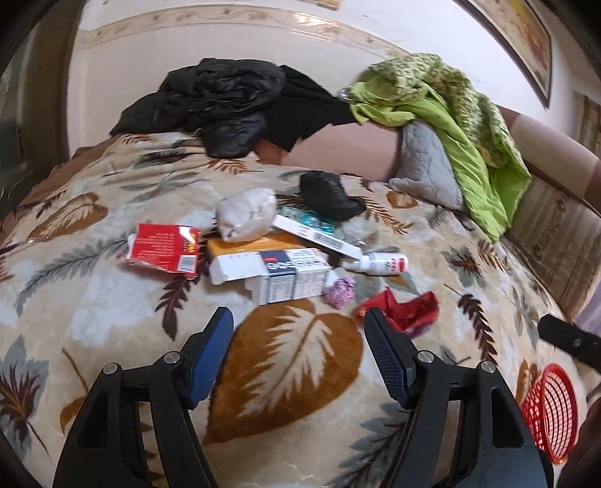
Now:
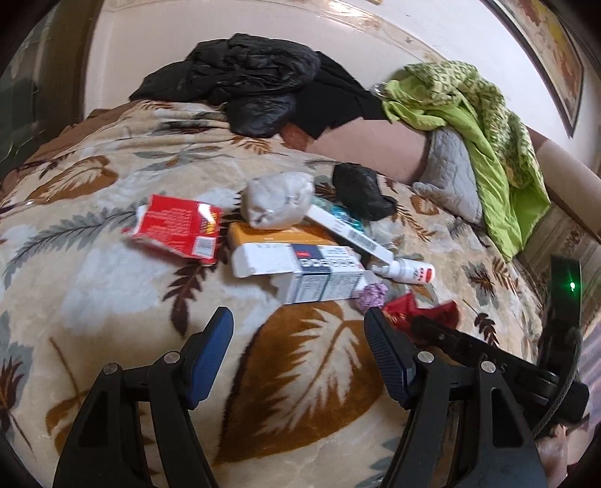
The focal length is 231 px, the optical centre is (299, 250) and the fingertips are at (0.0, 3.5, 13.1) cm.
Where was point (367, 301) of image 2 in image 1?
[336, 295]
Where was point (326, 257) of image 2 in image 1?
[292, 259]
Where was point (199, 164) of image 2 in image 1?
[177, 192]
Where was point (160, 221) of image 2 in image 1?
[148, 246]
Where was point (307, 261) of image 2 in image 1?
[274, 265]
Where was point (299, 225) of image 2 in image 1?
[269, 234]
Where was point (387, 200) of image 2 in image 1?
[354, 200]
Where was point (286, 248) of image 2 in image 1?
[254, 255]
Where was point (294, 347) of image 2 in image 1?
[269, 340]
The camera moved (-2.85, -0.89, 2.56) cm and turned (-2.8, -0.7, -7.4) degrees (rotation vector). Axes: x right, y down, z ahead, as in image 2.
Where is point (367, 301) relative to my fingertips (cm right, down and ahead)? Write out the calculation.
Same point in image 1: (336, 295)
Lens distortion: too large to triangulate
Estimated depth ≈ 20.8 cm
Right of the camera ≈ 6.5 cm
Down from the camera ≈ 4.9 cm
From the fingertips = (right, down, depth) - fingertips = (6.5, 4.9, 20.8) - (0.0, 3.5, 13.1) = (6.5, 1.4, 7.7) cm
If I closed now, would that point be between the fingertips? no
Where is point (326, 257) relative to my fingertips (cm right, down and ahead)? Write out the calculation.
Same point in image 1: (292, 259)
Lens distortion: small
With the camera's turn undone = (292, 259) rotated by (2.8, 0.7, 7.4) degrees = (294, 247)
Shift in x = 294 - 326 = -32 px
Pixels from centre = 294 - 299 = -5 px
Depth = (focal length * move right - pixels from centre * move ahead) / shift = (231 * (-2.85) - (-5) * 2.56) / (-32) = (-658.35 - (-12.8)) / (-32) = -645.55 / (-32) = 20.2 cm
Right of the camera = (x - centre x) * depth / focal length = (326 - 299) * 20.2 / 231 = 2.4 cm
Down from the camera = (y - centre y) * depth / focal length = (257 - 250) * 20.2 / 231 = 0.6 cm
From the fingertips = (right, down, depth) - fingertips = (2.4, 0.6, 20.2) - (0.0, 3.5, 13.1) = (2.4, -2.9, 7.1) cm
If I closed now, would that point be between the fingertips? no
